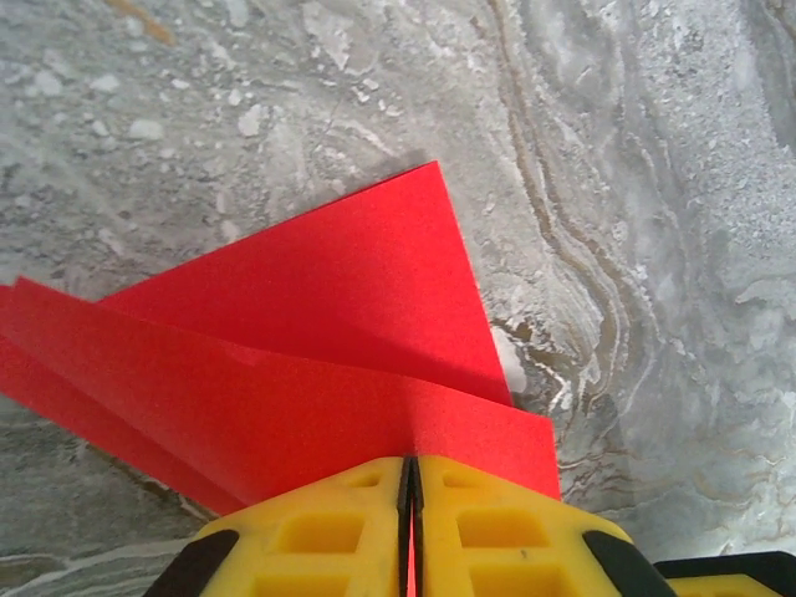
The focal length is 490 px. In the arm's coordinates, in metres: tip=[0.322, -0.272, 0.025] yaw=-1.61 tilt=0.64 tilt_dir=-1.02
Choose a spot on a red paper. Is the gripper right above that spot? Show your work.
Red paper: at (239, 397)
Spot straight below the gripper: (384, 462)
Offset right in the picture ≈ -0.031 m
Offset up in the picture ≈ 0.022 m
Picture right, in the arm's axes = (cos(yaw), sin(yaw)) = (cos(-1.61), sin(-1.61)) = (-0.039, -0.999)
Picture up, in the arm's axes = (-sin(yaw), cos(yaw)) = (0.999, -0.039)
Move = offset right * picture right + offset up * picture up = -0.031 * (-0.039, -0.999) + 0.022 * (0.999, -0.039) = (0.023, 0.030) m
New position = tip + move = (0.322, -0.272) + (0.023, 0.030) = (0.345, -0.242) m
Distance to move = sqrt(0.023^2 + 0.030^2) = 0.038 m
Lined up (within 0.02 m)? 0.038 >= 0.02, so no
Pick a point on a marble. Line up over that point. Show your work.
Marble: at (612, 137)
Spot straight below the gripper: (384, 462)
Offset right in the picture ≈ 0.065 m
Offset up in the picture ≈ 0.073 m
Picture right, in the arm's axes = (cos(yaw), sin(yaw)) = (cos(-1.61), sin(-1.61)) = (-0.039, -0.999)
Picture up, in the arm's axes = (-sin(yaw), cos(yaw)) = (0.999, -0.039)
Move = offset right * picture right + offset up * picture up = 0.065 * (-0.039, -0.999) + 0.073 * (0.999, -0.039) = (0.070, -0.068) m
New position = tip + move = (0.322, -0.272) + (0.070, -0.068) = (0.392, -0.340) m
Distance to move = sqrt(0.070^2 + (-0.068)^2) = 0.098 m
Lined up already (within 0.02 m)? 0.098 >= 0.02, so no
